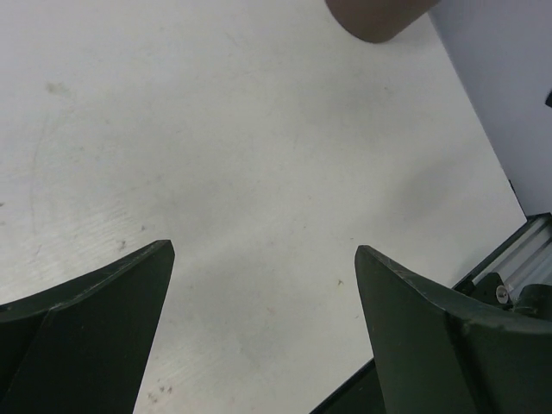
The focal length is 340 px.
Operator: Please report the distance between the lens and point x=29, y=331. In inches, please. Tell me briefly.
Robot: Around 2.5 inches.
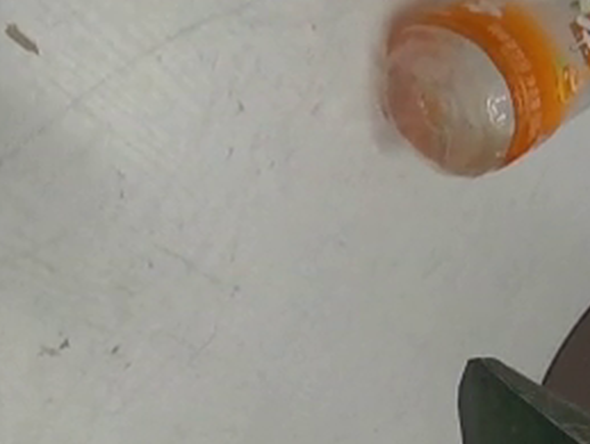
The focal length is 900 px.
Operator: Please report the distance between the lens and point x=579, y=128. In inches, please. Tell me briefly.
Robot: Around 19.7 inches.
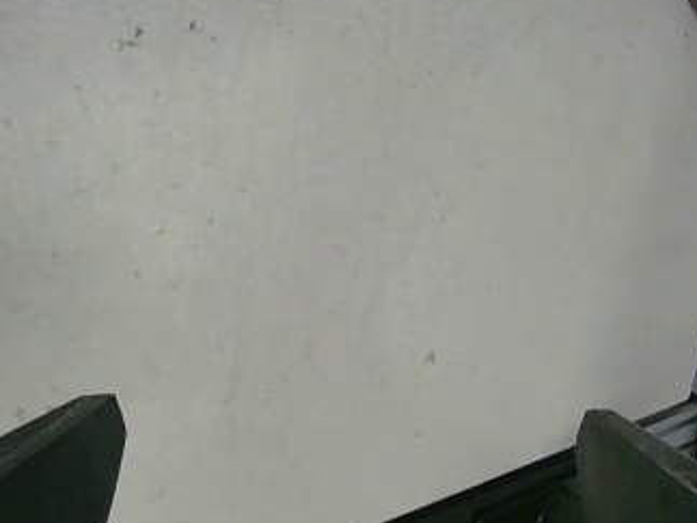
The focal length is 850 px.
Operator: Please report the distance between the lens and point x=363, y=303. In inches, please. Tell me briefly.
Robot: Around 17.8 inches.
